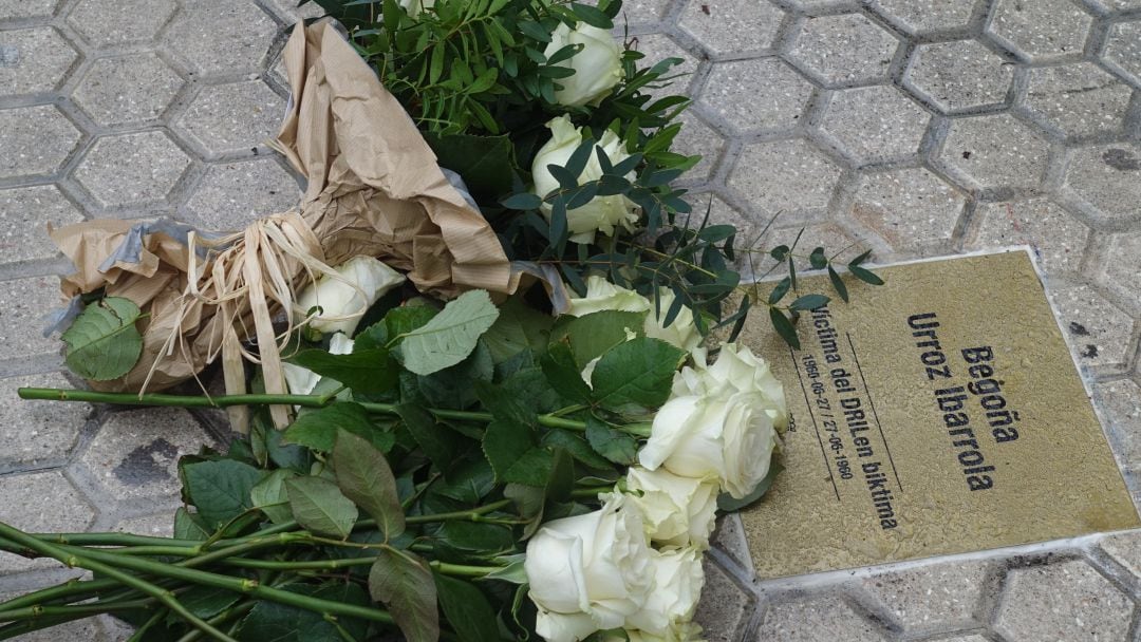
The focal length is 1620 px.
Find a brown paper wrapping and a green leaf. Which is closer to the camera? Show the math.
Brown paper wrapping: at (297, 244), depth ≈ 94.5 cm
Green leaf: at (334, 421), depth ≈ 85.0 cm
Compare the depths: 85.0 < 94.5
Closer: green leaf
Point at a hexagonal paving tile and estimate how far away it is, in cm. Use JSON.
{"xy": [142, 454], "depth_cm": 98.9}
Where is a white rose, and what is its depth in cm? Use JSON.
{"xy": [717, 425], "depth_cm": 83.6}
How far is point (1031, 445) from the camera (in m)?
1.02
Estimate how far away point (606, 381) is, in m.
0.86
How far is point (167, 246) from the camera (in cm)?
94.8
